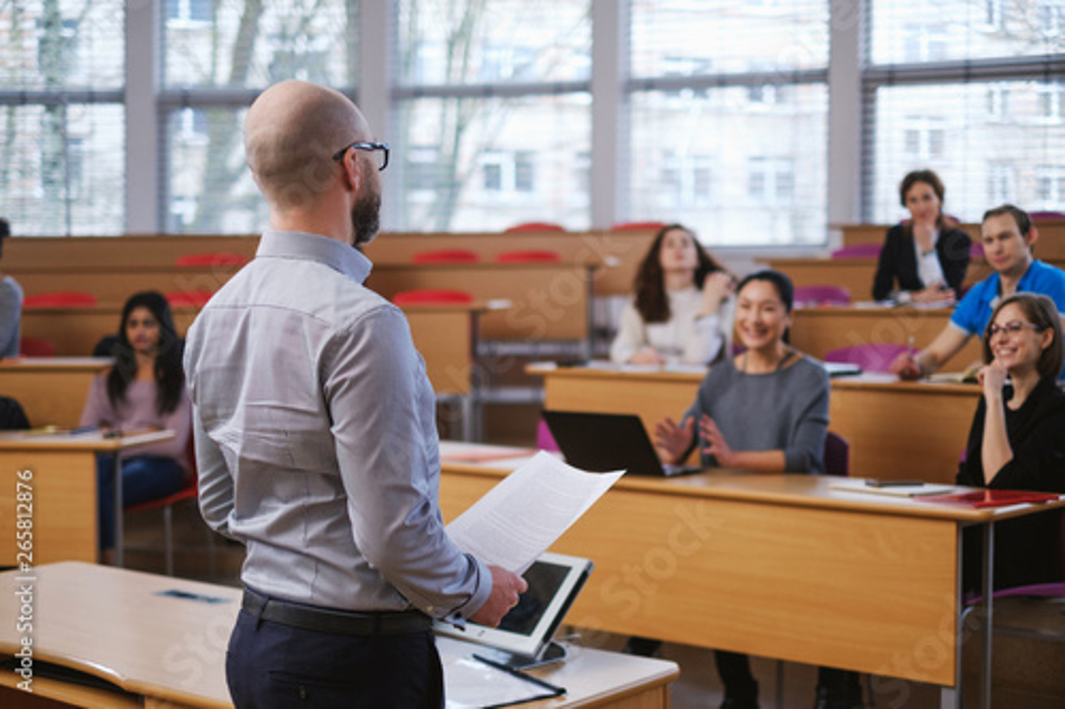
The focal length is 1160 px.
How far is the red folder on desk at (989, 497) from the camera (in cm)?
251.8
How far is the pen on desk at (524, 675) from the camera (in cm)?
172.5
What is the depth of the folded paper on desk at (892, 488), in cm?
261.4
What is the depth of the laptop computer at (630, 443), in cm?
286.1
